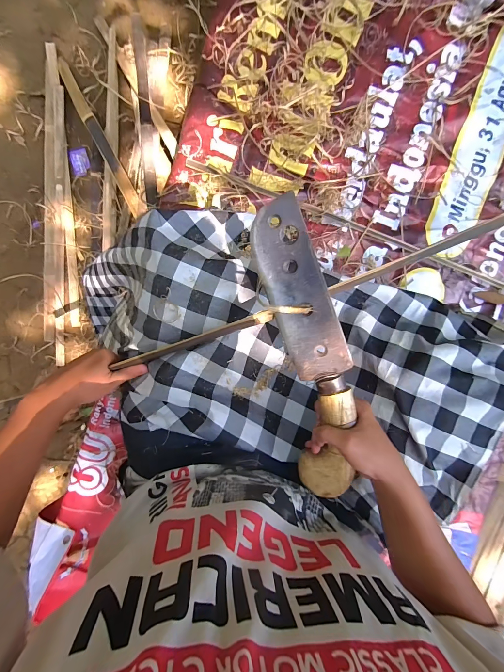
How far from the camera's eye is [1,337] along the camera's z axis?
0.965 metres

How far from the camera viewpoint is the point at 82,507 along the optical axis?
0.570 metres

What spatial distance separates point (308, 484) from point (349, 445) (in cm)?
9.9

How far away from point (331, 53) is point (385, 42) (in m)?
0.104

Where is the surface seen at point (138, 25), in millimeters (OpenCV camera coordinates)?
(-350, -957, 872)

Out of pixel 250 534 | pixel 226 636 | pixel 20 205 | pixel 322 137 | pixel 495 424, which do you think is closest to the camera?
pixel 226 636

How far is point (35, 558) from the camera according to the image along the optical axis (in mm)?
540

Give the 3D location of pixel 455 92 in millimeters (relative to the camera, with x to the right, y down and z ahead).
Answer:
(396, -474, 550)

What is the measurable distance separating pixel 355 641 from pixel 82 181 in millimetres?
1223

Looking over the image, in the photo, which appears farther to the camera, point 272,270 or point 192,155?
point 192,155

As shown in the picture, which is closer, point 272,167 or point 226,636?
point 226,636

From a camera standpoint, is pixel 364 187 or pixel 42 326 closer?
pixel 364 187

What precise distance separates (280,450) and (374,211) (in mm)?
492

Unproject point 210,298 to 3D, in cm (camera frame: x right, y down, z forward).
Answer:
(-5.6, -5.0, 38.1)

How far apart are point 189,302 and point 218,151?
0.360m

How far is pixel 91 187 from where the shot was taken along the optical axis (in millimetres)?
940

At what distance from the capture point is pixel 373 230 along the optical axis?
0.556m

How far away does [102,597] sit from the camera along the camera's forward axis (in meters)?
0.213

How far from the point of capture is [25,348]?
968 mm

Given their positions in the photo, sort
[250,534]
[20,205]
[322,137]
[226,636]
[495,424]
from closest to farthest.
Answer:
[226,636] → [250,534] → [495,424] → [322,137] → [20,205]

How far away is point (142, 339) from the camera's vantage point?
0.411 m

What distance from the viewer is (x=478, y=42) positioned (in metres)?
0.537

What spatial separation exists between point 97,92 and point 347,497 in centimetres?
127.9
